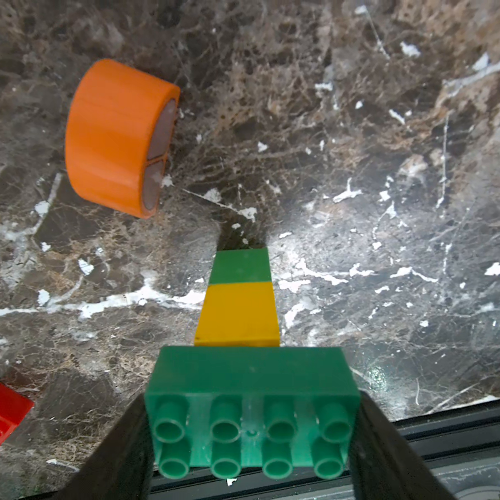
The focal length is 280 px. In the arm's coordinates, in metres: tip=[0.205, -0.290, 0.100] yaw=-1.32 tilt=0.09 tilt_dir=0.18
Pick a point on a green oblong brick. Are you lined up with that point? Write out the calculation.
Green oblong brick: pixel (239, 266)
Going straight down, the gripper lands at: (249, 409)
Error right in the image ≈ -0.004 m
Error up in the image ≈ 0.020 m
Image right, in the arm's axes = (cos(yaw), sin(yaw)) = (cos(-1.32), sin(-1.32)) = (0.248, -0.969)
Image up, in the arm's axes = (-sin(yaw), cos(yaw)) = (0.969, 0.248)
Move = error right × image right + error up × image up = -0.004 × (0.248, -0.969) + 0.020 × (0.969, 0.248) = (0.018, 0.009) m
Target = tip + move = (0.205, -0.290) + (0.018, 0.009) = (0.223, -0.281) m
Distance to move = √(0.018² + 0.009²) = 0.02012 m
Lined up (within 0.02 m)? 0.02012 ≥ 0.02, so no
